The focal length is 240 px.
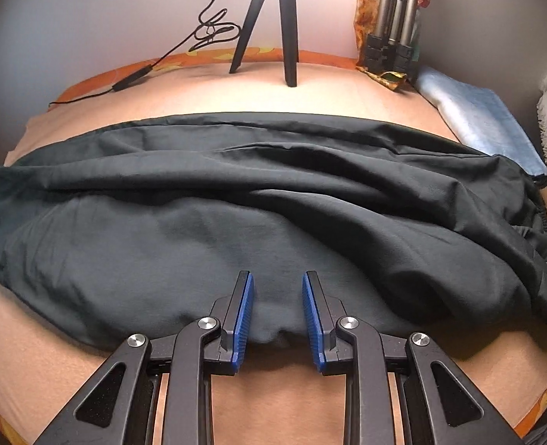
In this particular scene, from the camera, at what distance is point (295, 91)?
0.26 meters

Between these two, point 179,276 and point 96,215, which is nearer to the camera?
point 179,276

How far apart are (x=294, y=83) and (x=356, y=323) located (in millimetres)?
282

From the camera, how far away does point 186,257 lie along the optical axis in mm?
132

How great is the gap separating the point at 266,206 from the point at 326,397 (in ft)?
0.41

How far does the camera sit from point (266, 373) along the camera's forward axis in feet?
0.38

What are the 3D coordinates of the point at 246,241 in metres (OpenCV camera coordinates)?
(-0.015, 0.011, 0.136)

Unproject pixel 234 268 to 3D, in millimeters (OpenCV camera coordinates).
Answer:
(-22, 26, 129)

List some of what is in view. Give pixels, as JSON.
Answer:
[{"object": "bed", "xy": [44, 372]}]

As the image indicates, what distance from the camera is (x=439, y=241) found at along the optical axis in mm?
128

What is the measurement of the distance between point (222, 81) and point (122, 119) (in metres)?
0.14

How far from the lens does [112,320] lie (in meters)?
0.11

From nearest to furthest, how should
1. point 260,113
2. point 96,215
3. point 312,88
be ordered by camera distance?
point 96,215 → point 260,113 → point 312,88

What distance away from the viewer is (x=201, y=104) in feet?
0.77

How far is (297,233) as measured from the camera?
0.14m

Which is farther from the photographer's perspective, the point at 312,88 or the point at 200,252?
the point at 312,88

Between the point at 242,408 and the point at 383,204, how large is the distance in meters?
0.16

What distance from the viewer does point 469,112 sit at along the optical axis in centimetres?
25.3
